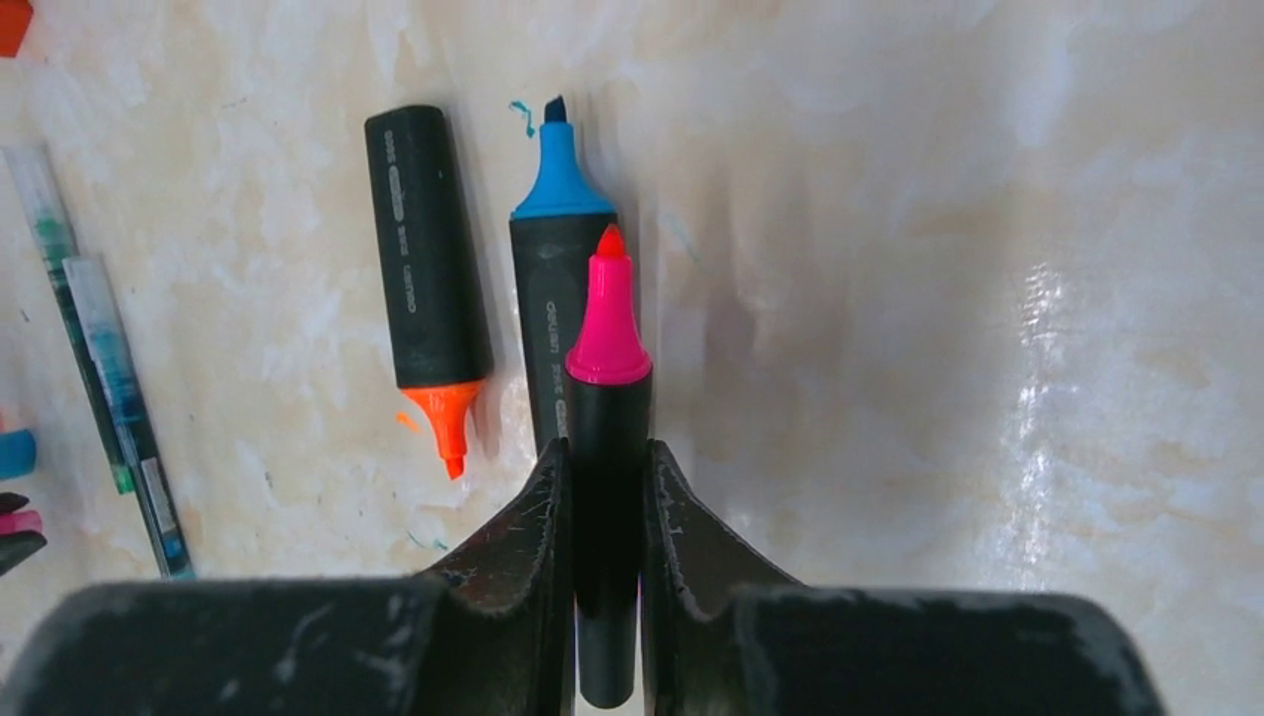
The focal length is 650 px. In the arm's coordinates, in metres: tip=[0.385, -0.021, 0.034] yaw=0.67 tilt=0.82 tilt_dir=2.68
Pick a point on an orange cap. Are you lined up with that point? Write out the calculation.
Orange cap: at (444, 402)
Where the gripper would land if lowered vertically: (647, 432)
Offset right in the picture: about -0.054 m
Offset up in the picture: about 0.006 m
Picture right, in the arm's axes = (cos(yaw), sin(yaw)) = (cos(0.67), sin(0.67)) = (0.784, 0.621)
Picture up, in the arm's axes = (-sin(yaw), cos(yaw)) = (-0.621, 0.784)
Move = offset right * picture right + offset up * picture up = -0.054 * (0.784, 0.621) + 0.006 * (-0.621, 0.784) = (-0.046, -0.029) m
New position = tip + move = (0.385, -0.021) + (-0.046, -0.029) = (0.339, -0.050) m
Distance to move = sqrt((-0.046)^2 + (-0.029)^2) = 0.054 m
Lined up (within 0.02 m)? 0.054 >= 0.02, so no
